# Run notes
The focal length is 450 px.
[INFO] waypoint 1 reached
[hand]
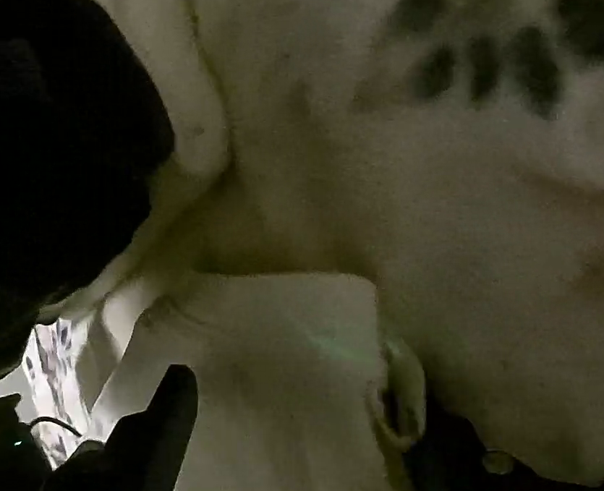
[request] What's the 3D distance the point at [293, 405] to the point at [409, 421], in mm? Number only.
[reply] 35
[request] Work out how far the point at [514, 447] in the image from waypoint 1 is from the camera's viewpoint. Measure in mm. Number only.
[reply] 88
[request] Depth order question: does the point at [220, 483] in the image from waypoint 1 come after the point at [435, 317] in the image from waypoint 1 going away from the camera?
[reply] Yes
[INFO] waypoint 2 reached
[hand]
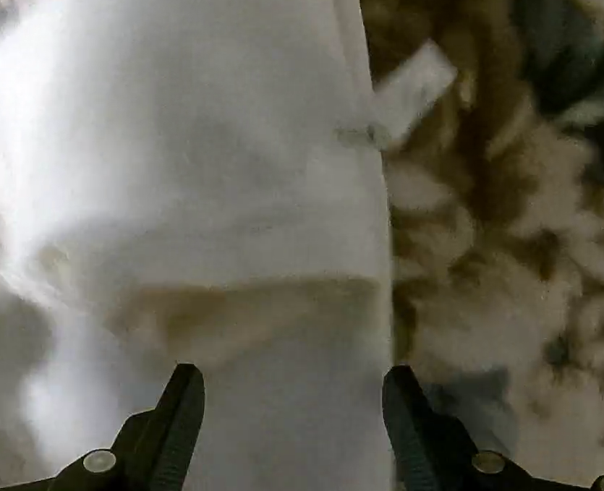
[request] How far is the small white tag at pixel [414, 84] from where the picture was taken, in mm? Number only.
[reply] 151
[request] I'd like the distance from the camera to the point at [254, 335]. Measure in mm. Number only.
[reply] 162
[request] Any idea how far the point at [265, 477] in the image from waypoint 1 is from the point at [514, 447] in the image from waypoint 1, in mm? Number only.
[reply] 71
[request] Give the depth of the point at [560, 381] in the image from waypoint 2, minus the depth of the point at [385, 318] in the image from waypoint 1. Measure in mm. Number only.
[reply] 29
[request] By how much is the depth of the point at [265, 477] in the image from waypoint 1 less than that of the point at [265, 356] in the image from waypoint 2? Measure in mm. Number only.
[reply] 45
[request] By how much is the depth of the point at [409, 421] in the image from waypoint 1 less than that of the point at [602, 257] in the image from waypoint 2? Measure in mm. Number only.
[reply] 37
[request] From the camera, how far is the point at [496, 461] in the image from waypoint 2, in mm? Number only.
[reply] 74
